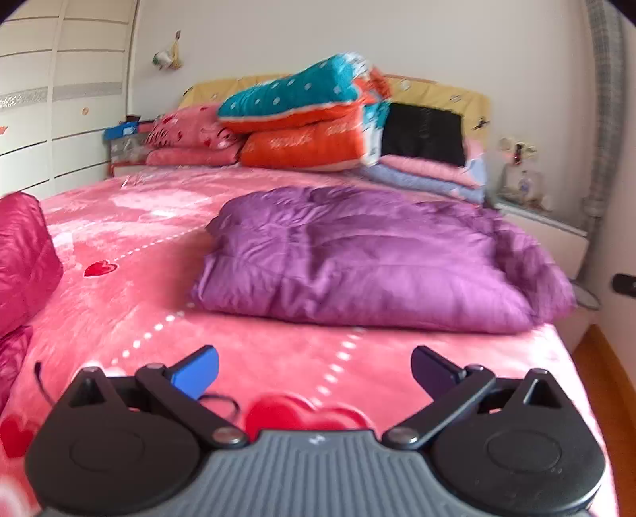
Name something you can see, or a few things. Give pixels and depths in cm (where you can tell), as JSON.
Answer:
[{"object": "purple jacket", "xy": [369, 259], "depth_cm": 29.0}, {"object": "dark pink padded garment", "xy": [24, 259]}, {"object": "pink bedspread", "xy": [130, 286], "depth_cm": 32.5}]

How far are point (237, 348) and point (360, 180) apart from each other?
39.35 inches

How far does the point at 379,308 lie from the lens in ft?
0.906

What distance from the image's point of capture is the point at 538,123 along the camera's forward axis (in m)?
1.083

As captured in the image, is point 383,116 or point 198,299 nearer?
point 198,299

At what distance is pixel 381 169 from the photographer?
108.6 centimetres

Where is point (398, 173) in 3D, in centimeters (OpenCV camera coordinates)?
(32.5, -40.2, 107.9)

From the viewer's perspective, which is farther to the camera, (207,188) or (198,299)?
(207,188)

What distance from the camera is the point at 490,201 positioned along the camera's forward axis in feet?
3.726

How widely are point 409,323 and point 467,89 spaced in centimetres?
148.5

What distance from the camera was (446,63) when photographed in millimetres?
1133

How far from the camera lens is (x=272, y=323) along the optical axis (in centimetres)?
29.3

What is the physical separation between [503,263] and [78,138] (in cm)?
255.4

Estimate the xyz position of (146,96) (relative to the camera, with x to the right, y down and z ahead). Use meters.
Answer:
(-1.338, -1.427, 1.737)

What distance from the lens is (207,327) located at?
0.276 metres

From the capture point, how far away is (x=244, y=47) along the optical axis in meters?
1.407

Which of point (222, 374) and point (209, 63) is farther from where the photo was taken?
point (209, 63)

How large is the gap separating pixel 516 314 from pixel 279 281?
0.869ft
